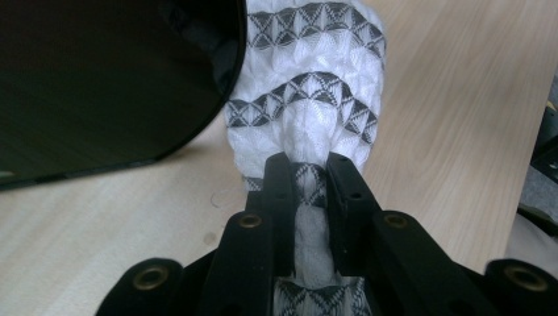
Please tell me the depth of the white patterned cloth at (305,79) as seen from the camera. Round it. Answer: roughly 10 cm
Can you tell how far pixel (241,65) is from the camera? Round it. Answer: roughly 11 cm
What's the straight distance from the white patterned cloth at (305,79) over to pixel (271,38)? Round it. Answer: roughly 2 cm
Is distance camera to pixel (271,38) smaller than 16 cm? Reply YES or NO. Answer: YES
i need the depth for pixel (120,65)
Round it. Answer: roughly 9 cm
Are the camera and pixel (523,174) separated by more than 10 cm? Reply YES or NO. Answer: YES
